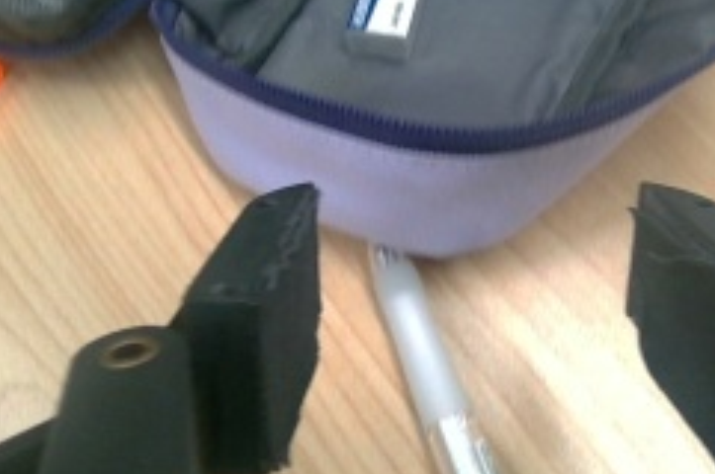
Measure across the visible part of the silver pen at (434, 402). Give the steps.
Real size: about 1.3 cm
Edges: (412, 411), (462, 391)
Apparent size = sqrt((462 - 412)^2 + (411 - 391)^2) = 54 px
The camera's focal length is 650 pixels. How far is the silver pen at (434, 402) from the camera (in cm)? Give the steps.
Depth = focal length * real size / apparent size = 650 * 1.3 / 54 = 15.6 cm
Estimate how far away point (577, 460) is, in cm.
14.5
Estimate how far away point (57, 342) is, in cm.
16.5
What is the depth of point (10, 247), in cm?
17.8
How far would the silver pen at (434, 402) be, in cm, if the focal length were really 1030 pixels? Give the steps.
Depth = focal length * real size / apparent size = 1030 * 1.3 / 54 = 24.8 cm
